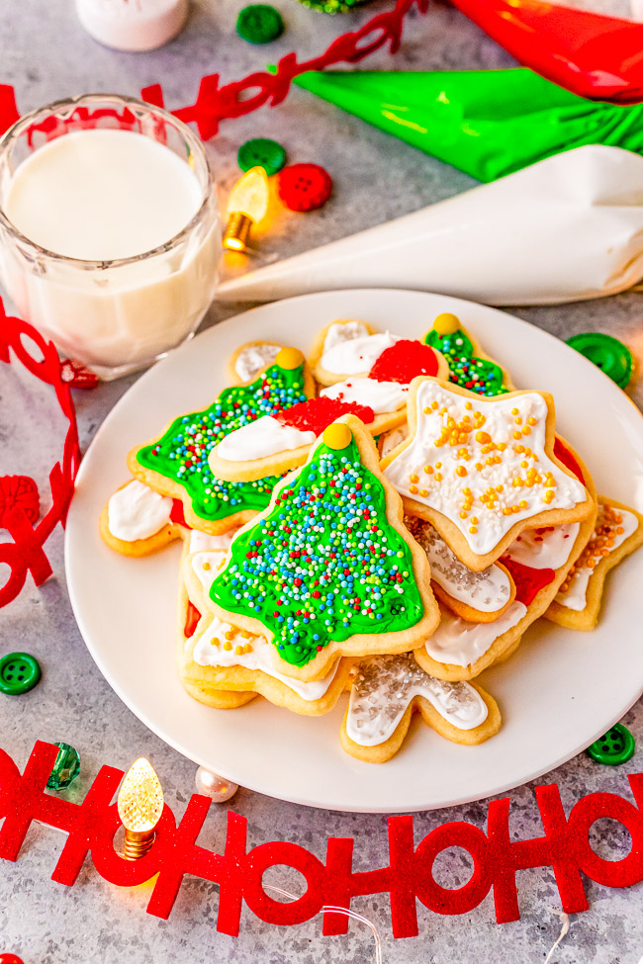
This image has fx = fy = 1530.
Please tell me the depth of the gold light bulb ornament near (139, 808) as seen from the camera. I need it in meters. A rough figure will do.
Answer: 0.52
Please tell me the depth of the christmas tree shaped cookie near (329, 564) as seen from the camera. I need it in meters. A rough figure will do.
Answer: 0.51
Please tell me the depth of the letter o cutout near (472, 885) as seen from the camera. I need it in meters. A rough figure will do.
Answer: 0.52
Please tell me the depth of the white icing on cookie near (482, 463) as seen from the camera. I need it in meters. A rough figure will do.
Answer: 0.53
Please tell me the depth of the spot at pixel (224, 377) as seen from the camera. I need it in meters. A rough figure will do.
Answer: 0.60
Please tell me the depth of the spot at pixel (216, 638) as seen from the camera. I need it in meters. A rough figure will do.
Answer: 0.52
